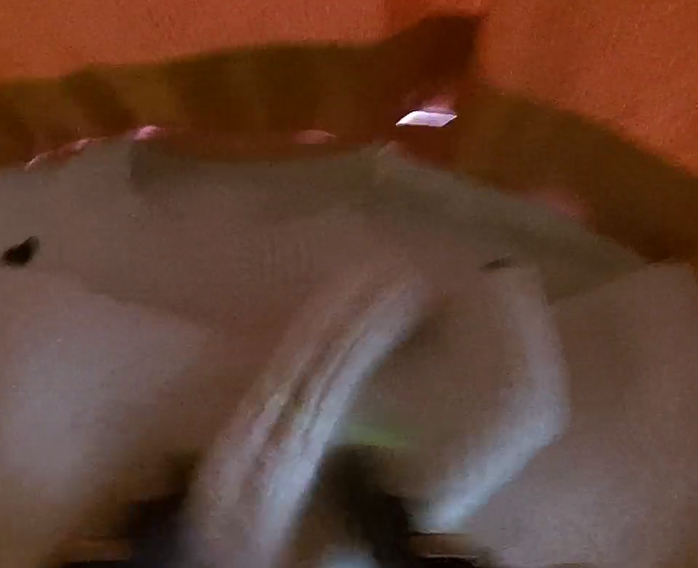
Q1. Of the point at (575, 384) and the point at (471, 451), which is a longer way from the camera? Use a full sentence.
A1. Between the point at (575, 384) and the point at (471, 451), the object deeper in the scene is the point at (575, 384).

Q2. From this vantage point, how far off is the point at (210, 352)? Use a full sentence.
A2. From where the picture was taken, the point at (210, 352) is about 13.3 centimeters away.

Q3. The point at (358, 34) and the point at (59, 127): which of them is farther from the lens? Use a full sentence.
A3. Of the point at (358, 34) and the point at (59, 127), the one with the larger depth is the point at (59, 127).

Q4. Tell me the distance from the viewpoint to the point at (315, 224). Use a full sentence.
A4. Relative to the camera, the point at (315, 224) sits at a depth of 20.5 centimeters.

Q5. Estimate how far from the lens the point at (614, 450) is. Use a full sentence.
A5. The camera sees the point at (614, 450) at a depth of 14.0 centimeters.

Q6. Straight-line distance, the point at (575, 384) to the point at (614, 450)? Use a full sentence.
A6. The 3D distance between the point at (575, 384) and the point at (614, 450) comes to 3.1 centimeters.

